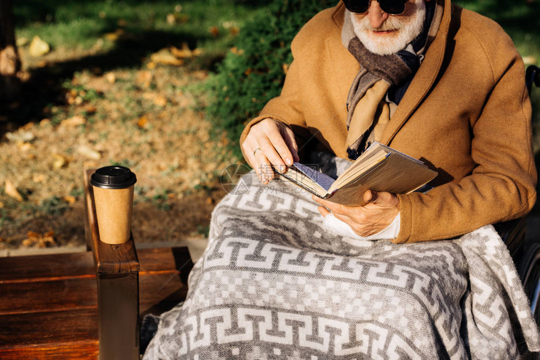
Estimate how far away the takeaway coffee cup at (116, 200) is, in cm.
214.3
